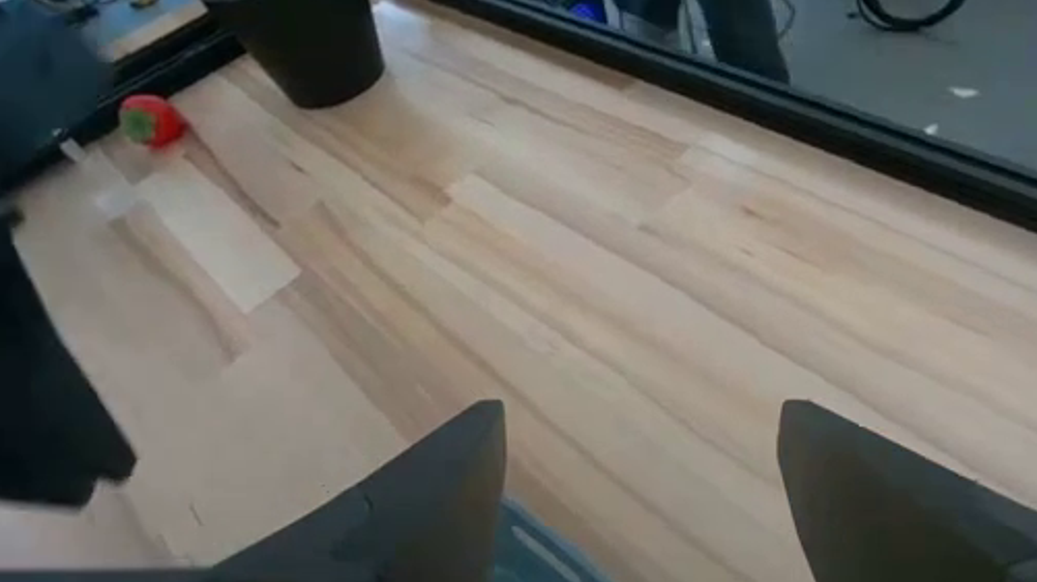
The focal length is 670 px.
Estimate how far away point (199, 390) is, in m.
0.357
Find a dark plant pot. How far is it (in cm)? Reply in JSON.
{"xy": [297, 19], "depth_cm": 45.2}
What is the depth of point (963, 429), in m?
0.270
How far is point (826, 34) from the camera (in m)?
1.938
